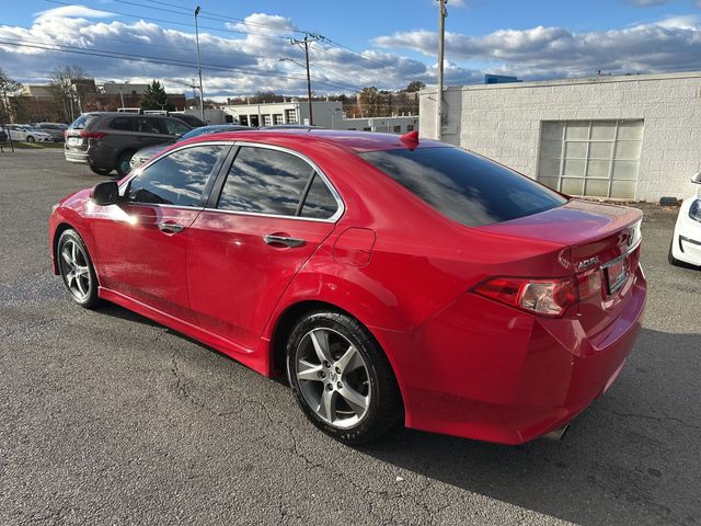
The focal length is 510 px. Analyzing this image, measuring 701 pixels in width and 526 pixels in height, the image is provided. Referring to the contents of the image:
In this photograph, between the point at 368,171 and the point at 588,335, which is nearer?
the point at 588,335

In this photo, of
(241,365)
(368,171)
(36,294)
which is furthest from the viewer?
(36,294)

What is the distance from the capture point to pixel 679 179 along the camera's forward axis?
13.3m

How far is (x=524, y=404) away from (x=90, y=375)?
283cm

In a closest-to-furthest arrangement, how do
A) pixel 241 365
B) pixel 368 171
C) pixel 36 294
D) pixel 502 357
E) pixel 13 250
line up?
pixel 502 357
pixel 368 171
pixel 241 365
pixel 36 294
pixel 13 250

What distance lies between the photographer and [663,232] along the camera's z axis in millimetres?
9016

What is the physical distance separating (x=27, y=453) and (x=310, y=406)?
1.47 metres

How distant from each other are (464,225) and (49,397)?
9.00ft

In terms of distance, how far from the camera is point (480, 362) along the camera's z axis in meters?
2.14

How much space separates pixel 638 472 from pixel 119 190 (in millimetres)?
3828

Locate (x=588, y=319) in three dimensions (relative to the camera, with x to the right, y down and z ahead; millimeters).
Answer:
(1036, 245, 2199)

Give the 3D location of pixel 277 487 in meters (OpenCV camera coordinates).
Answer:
(-0.34, 1.06, 2.39)

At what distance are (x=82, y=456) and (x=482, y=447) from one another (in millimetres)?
2083

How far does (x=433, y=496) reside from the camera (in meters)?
2.34

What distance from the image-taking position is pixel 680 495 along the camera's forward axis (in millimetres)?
2312

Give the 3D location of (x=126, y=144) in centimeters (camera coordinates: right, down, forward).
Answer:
(-655, -347, 1478)

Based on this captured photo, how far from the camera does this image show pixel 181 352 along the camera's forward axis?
12.4 feet

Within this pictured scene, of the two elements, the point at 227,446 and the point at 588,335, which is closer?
the point at 588,335

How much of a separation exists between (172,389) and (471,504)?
1974 mm

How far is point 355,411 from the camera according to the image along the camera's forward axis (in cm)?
263

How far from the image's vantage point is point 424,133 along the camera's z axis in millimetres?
18406

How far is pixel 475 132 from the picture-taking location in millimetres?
16484

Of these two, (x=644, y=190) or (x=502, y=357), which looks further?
(x=644, y=190)
